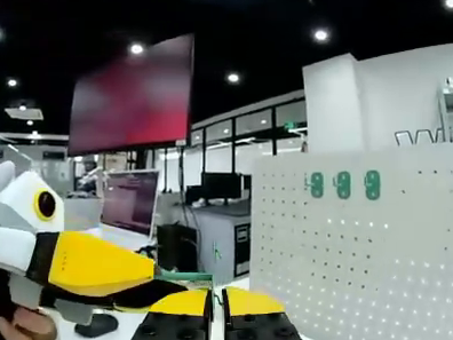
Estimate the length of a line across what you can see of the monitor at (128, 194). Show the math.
Actual size ≈ 21.6 cm
Edges: (126, 229), (131, 170)
Apparent size = √((131 - 126)² + (229 - 170)²) = 59 px
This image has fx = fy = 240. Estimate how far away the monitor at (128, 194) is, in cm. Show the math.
Depth = focal length × actual size / apparent size = 240 × 21.6 / 59 = 87.9 cm
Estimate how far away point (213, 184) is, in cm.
305.0
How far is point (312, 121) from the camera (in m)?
2.71
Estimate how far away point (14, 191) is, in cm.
13.8
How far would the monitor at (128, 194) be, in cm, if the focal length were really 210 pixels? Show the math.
Depth = focal length × actual size / apparent size = 210 × 21.6 / 59 = 76.9 cm
